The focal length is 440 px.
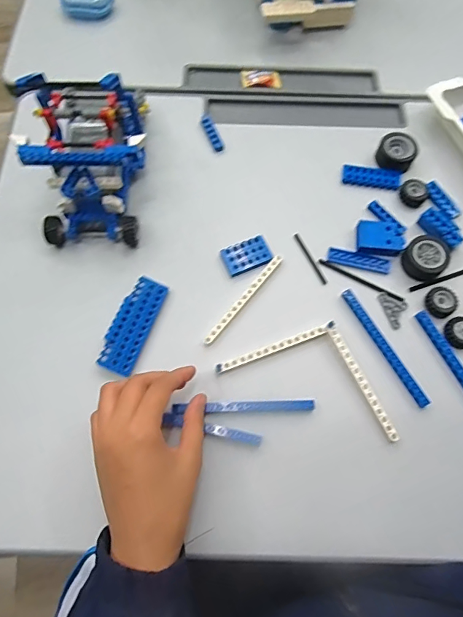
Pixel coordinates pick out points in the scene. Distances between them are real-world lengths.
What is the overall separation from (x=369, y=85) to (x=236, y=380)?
1.321 feet

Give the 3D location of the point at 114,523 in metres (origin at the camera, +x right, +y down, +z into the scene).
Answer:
(-0.083, 0.153, 0.314)

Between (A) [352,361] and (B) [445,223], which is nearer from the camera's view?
(A) [352,361]

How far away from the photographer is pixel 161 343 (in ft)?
1.34

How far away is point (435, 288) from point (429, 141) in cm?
19.2

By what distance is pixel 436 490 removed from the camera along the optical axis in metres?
0.39

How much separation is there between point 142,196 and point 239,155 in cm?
11.9

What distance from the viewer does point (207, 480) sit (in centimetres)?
36.7

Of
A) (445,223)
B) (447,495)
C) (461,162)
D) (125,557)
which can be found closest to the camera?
(125,557)

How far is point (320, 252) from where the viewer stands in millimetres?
452

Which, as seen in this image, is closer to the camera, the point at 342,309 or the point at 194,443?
the point at 194,443

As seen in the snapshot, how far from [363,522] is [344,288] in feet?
0.69

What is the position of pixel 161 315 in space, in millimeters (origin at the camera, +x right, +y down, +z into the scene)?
(-68, 7, 422)

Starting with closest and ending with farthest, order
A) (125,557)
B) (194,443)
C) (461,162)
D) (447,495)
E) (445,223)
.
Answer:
(125,557) < (194,443) < (447,495) < (445,223) < (461,162)

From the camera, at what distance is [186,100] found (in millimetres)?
516

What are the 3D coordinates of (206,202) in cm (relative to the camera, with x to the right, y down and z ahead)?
(-2.8, -11.6, 47.4)

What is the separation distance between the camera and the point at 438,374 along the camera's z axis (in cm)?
41.2

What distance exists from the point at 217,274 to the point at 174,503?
0.22 m

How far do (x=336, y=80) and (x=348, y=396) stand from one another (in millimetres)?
389

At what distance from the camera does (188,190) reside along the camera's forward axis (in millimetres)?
479

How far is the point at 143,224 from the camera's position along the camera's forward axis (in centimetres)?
46.2

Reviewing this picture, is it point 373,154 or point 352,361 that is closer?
point 352,361

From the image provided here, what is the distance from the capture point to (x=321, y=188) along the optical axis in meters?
0.48
